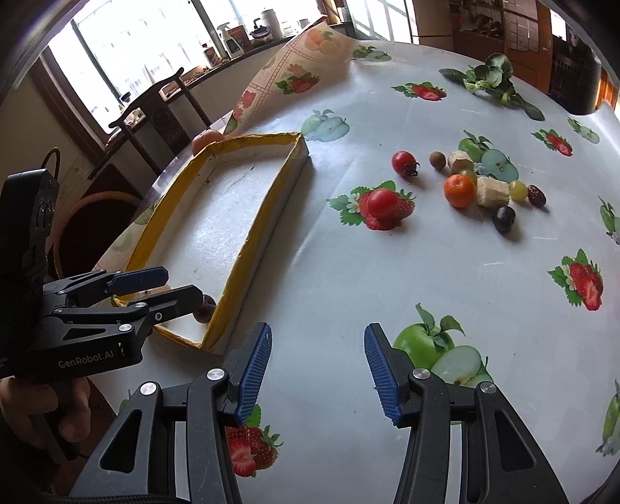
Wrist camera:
[request] Quick one: depth of point (472, 199)?
[reply] 0.199 meters
[request] Give me the range from the camera to point (181, 451).
[reply] 0.157 meters
[request] What's the distance from my viewpoint to point (249, 75)?
[reply] 1.022 meters
[request] Which of point (203, 234) or point (274, 204) is the shorter distance from the camera?
[reply] point (274, 204)
[request] Give me the direct distance from point (249, 75) to point (181, 451).
[reply] 1.585 meters
[request] Find out if point (165, 263) is farther than 0.2 meters from the camera
[reply] yep
